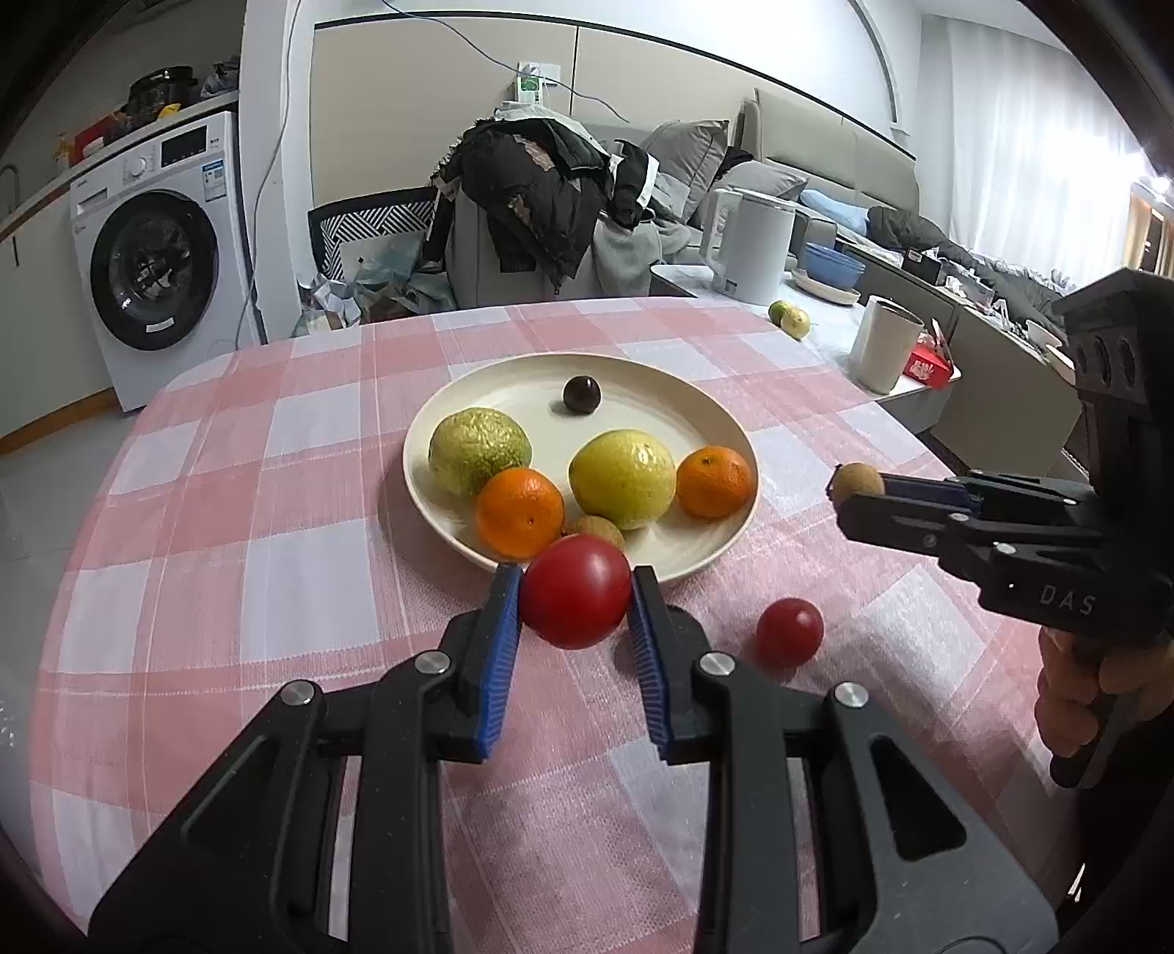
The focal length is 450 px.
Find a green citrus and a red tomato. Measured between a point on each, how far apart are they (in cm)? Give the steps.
Green citrus: at (479, 450), depth ≈ 21.6 cm
Red tomato: at (577, 591), depth ≈ 9.2 cm
Gap across the image ≈ 5.7 cm
Depth gap = 21.6 - 9.2 = 12.4 cm
Total distance = sqrt(gap across the image^2 + depth gap^2) = sqrt(5.7^2 + 12.4^2) = 13.6 cm
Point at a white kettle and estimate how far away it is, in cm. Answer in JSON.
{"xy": [756, 246], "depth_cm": 81.0}
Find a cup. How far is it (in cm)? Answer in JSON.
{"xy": [885, 342], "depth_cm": 58.3}
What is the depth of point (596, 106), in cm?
171.2
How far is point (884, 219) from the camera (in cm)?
157.5
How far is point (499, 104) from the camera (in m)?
1.609
